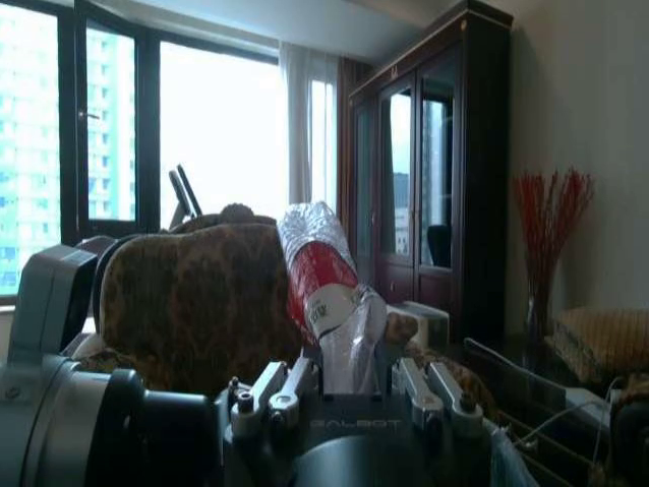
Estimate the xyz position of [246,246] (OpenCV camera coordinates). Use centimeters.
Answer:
(-32.1, 0.9, 136.7)

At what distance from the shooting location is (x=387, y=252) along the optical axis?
294.1 cm

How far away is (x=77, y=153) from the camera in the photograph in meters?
2.654

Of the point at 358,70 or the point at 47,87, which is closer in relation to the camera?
the point at 47,87

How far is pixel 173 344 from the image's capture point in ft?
3.837

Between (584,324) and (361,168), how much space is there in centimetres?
226.6

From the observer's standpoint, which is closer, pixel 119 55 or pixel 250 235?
pixel 250 235

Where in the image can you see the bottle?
[319, 266]

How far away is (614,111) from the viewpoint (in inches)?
68.63

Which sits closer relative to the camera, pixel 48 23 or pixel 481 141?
pixel 481 141

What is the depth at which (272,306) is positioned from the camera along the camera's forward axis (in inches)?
53.40

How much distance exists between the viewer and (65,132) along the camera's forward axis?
2611mm

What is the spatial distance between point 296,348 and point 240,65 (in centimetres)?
262.4

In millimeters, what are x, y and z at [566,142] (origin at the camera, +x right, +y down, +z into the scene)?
(1458, -456, 1965)

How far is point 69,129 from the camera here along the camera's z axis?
8.597 ft

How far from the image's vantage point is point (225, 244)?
1327 mm

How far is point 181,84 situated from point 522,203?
2.887m

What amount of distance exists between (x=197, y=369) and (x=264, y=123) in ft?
8.295
